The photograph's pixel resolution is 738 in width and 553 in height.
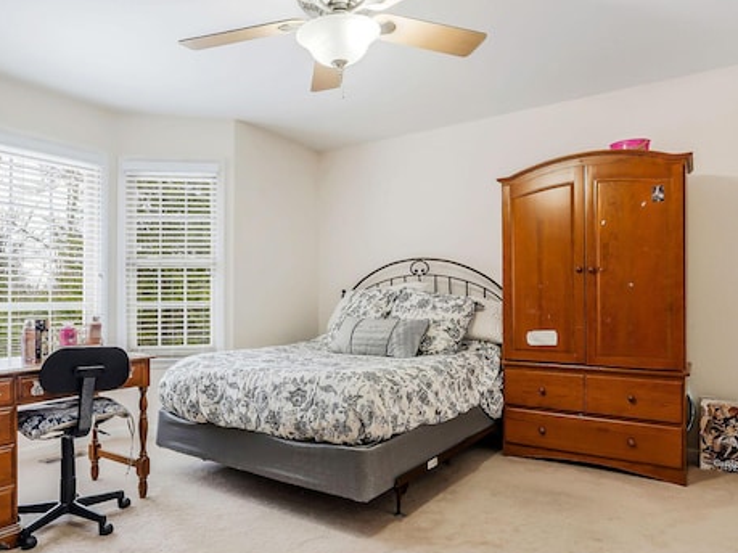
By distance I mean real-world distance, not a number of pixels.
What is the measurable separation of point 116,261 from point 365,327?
205 cm

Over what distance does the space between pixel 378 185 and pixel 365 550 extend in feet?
10.9

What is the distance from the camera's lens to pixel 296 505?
2.66m

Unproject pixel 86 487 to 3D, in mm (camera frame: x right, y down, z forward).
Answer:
(-1633, 1219, 2820)

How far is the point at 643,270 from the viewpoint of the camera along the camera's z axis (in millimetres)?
3179

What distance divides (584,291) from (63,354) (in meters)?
2.92

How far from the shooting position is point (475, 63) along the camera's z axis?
3.28 meters

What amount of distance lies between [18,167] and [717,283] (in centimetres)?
465

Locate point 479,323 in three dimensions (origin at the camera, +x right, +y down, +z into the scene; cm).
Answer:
(80, 35, 384)

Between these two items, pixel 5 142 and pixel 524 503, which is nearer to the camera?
pixel 524 503

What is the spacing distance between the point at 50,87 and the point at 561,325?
12.3 ft

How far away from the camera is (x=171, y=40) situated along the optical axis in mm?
2858

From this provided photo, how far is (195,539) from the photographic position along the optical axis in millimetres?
2234

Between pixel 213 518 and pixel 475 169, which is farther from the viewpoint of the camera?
pixel 475 169

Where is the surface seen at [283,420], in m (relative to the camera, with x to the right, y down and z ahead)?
(-0.42, 0.71, 2.51)

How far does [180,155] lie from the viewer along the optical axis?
13.6ft

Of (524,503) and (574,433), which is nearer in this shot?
(524,503)

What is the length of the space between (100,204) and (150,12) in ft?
6.00

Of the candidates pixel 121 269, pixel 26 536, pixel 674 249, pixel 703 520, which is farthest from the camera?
pixel 121 269

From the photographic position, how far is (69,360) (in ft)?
7.32

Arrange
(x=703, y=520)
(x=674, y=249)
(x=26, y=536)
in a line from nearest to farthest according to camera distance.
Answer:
(x=26, y=536)
(x=703, y=520)
(x=674, y=249)

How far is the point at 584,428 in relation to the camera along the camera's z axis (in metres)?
3.29

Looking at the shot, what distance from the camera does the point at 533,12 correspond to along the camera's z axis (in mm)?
2683
